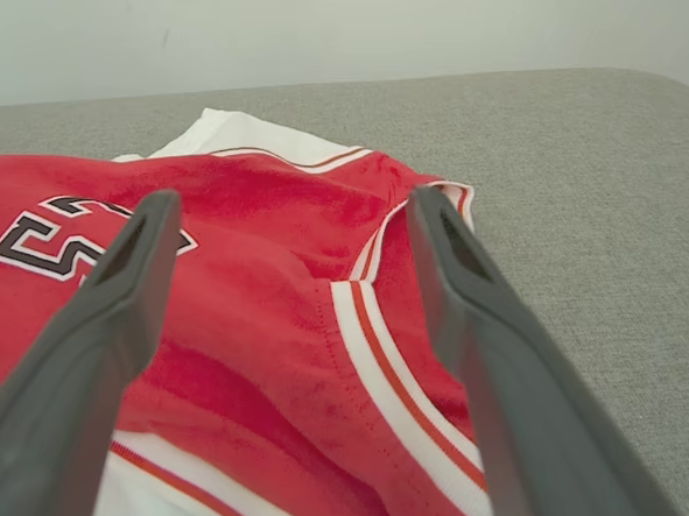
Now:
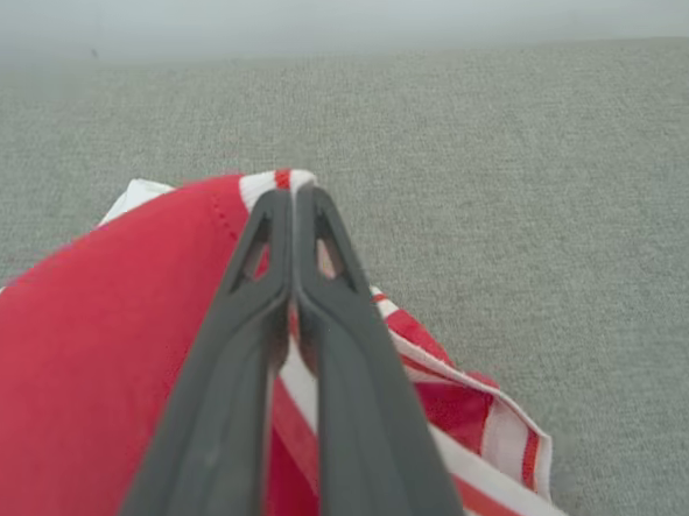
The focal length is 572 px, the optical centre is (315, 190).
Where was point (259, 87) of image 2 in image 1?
[286, 87]
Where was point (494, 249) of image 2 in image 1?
[443, 140]
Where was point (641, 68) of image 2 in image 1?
[549, 75]
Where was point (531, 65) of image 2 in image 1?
[472, 75]
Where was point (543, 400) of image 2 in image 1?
[473, 194]
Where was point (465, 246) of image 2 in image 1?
[424, 139]
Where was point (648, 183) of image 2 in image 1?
[548, 116]
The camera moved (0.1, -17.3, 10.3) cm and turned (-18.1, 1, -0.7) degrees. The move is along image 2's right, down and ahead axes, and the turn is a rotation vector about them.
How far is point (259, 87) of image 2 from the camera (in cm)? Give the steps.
Same point in image 1: (286, 87)
Lens distortion: small
With the camera's turn undone = (286, 87) rotated by (18.1, -1, 0.7) degrees = (274, -119)
Disparity in y = -119 - 87 = -206 px
Pixels from centre = -119 - 190 = -309 px
Depth = (focal length * move down - pixels from centre * move ahead) / disparity = (572 * (-17.3) - (-309) * 10.3) / (-206) = (-9895.6 - (-3182.7)) / (-206) = -6712.9 / (-206) = 32.6 cm
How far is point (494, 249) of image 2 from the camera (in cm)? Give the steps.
Same point in image 1: (443, 140)
Lens distortion: small
With the camera's turn undone = (443, 140) rotated by (18.1, -1, 0.7) degrees = (444, -52)
Disparity in y = -52 - 249 = -301 px
Pixels from centre = -52 - 190 = -242 px
Depth = (focal length * move down - pixels from centre * move ahead) / disparity = (572 * (-17.3) - (-242) * 10.3) / (-301) = (-9895.6 - (-2492.6)) / (-301) = -7403 / (-301) = 24.6 cm
